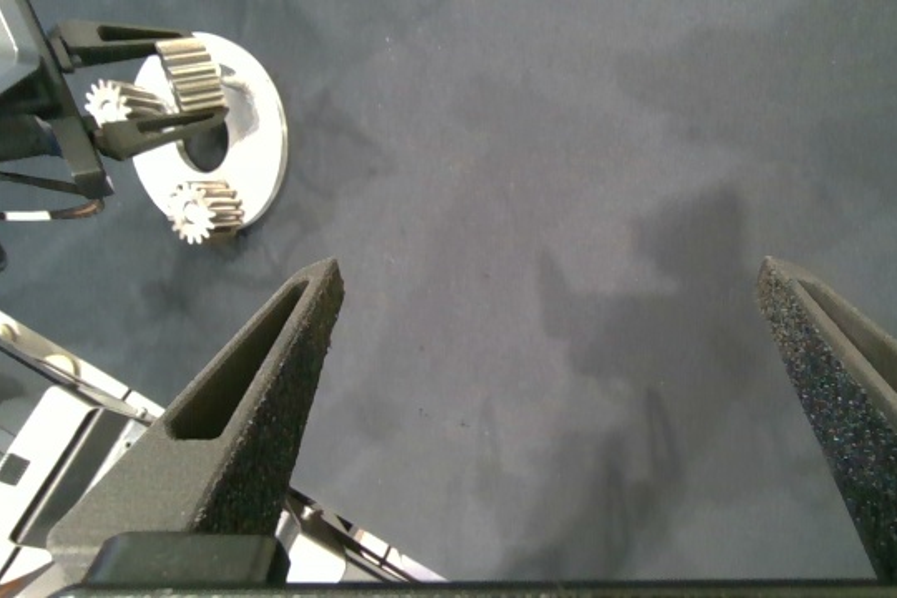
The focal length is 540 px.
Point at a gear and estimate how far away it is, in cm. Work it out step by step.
Location: (205, 205)
Endpoints: (196, 181), (211, 232)
Apparent size = √((211 − 196)² + (232 − 181)²) = 53 px
Real size ≈ 3.5 cm
Depth = focal length × real size / apparent size = 540 × 3.5 / 53 = 35.7 cm
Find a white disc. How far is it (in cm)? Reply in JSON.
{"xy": [249, 171], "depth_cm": 37.5}
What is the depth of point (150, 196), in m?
0.42
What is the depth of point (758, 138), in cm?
28.2
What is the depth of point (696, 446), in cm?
32.0
